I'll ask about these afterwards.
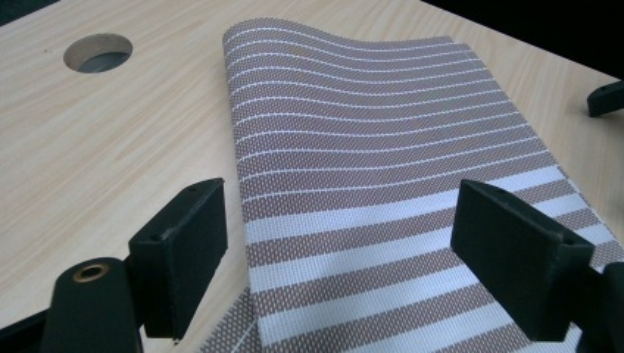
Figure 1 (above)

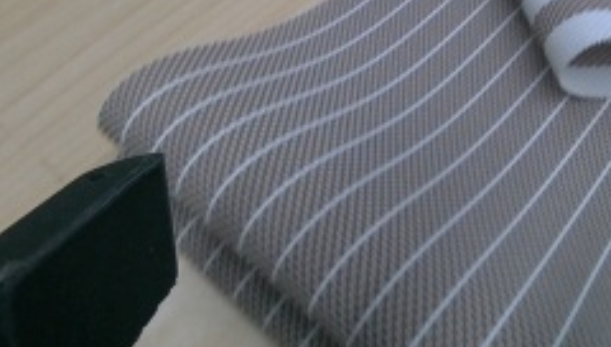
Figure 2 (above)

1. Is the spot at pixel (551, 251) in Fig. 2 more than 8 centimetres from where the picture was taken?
Yes.
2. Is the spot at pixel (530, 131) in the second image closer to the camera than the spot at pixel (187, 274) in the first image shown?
No.
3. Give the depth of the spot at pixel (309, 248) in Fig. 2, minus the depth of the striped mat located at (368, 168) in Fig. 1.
-6.6 centimetres.
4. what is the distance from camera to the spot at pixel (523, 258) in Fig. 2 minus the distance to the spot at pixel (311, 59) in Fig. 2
-5.6 centimetres.
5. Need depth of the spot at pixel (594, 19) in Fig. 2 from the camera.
17.9 centimetres.
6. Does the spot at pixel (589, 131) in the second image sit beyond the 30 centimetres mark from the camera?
No.
